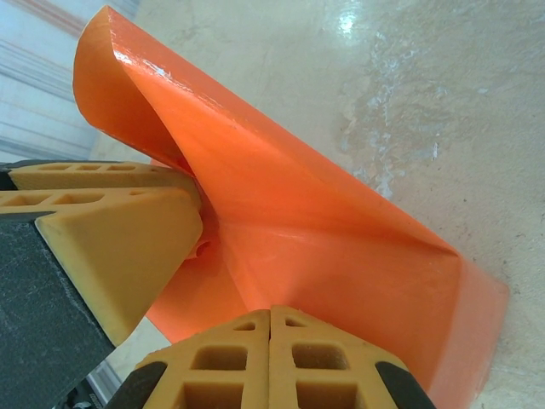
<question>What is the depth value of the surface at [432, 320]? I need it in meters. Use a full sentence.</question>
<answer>The camera is separated from the surface at [432, 320] by 0.080 meters.</answer>
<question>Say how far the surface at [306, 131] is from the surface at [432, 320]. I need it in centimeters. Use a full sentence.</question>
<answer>The distance separating the surface at [306, 131] and the surface at [432, 320] is roughly 23.9 centimeters.</answer>
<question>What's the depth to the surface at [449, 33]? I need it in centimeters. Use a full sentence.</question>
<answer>Looking through the camera, the surface at [449, 33] is about 23.7 centimeters away.</answer>
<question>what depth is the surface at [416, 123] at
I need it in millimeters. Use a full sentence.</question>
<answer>The distance from the camera to the surface at [416, 123] is 239 millimeters.</answer>
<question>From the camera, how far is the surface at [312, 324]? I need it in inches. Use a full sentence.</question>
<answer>The surface at [312, 324] has a depth from the camera of 3.1 inches.</answer>
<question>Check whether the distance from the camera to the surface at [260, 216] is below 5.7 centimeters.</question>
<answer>No</answer>
